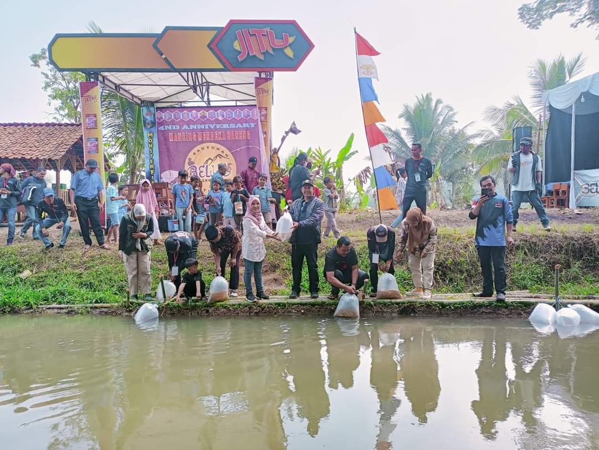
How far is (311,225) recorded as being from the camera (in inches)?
249

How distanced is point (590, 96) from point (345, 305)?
10979 mm

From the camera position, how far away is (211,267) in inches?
333

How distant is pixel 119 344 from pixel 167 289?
5.26ft

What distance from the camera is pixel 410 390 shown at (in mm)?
3443

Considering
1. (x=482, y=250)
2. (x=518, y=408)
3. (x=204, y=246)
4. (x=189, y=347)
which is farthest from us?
(x=204, y=246)

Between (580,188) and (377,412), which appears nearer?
(377,412)

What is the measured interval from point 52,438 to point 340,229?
27.5 feet

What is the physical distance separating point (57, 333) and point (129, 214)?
75.5 inches

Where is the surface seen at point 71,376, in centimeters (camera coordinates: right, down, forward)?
(-208, 138, 394)

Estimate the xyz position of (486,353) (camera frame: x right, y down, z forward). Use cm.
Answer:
(187, 129, 433)

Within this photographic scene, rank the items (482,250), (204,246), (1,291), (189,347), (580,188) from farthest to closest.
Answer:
(580,188) → (204,246) → (1,291) → (482,250) → (189,347)

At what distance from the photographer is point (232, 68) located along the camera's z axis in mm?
10484

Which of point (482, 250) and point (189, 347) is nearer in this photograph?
point (189, 347)

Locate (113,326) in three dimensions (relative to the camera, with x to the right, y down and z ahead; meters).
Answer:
(-2.54, 1.39, 5.90)

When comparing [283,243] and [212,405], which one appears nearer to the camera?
[212,405]

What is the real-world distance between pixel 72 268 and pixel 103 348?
14.6ft

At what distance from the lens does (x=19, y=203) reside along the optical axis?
32.9 ft

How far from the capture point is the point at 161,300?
6.46 metres

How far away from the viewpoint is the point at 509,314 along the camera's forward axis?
588 cm

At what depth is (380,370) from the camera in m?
3.90

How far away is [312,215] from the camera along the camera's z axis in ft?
20.7

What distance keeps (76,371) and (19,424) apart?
108cm
